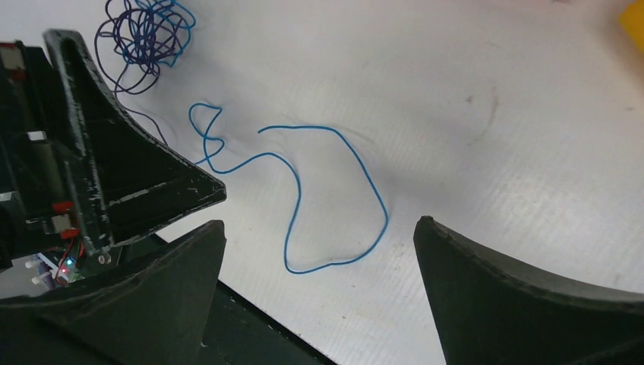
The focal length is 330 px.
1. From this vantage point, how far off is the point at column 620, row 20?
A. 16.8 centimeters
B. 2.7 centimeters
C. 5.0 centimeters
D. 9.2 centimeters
A.
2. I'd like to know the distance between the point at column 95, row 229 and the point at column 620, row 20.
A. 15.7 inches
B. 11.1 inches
B.
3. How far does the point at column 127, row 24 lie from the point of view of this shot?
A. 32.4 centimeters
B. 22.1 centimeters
A.
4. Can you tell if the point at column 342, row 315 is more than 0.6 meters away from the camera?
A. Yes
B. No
B.
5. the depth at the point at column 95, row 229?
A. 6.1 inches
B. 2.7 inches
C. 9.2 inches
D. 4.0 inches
A.
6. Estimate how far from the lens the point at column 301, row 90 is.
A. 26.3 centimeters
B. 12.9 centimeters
A.
